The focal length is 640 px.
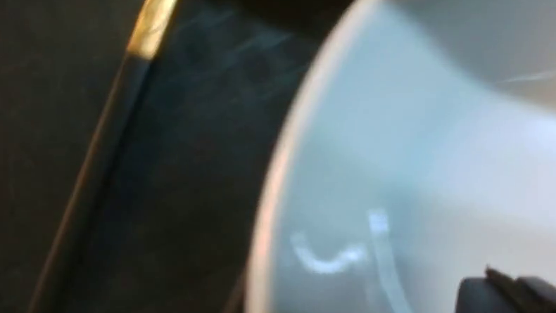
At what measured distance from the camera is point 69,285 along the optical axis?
0.153 meters

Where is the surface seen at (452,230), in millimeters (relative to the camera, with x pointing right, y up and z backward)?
(40, -17, -146)

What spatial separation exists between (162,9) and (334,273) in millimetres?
73

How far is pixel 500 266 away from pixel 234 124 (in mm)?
69

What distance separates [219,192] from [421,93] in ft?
0.170

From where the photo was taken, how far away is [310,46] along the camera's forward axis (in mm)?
150

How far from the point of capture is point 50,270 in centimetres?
15.3

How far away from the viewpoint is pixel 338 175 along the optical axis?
135 mm

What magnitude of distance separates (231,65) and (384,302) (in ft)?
0.213

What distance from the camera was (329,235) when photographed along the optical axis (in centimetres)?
13.7

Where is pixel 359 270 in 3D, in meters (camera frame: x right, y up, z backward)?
(0.018, -0.025, -0.141)

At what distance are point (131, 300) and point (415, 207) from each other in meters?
0.070

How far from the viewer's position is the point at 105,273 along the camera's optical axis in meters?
0.152

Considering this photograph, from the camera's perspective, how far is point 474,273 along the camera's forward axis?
0.482 feet

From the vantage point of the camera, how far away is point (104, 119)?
15.2cm

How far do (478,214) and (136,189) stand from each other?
0.080m

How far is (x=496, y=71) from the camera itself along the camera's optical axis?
5.55 inches

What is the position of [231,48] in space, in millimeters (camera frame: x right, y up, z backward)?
(-11, 25, -150)
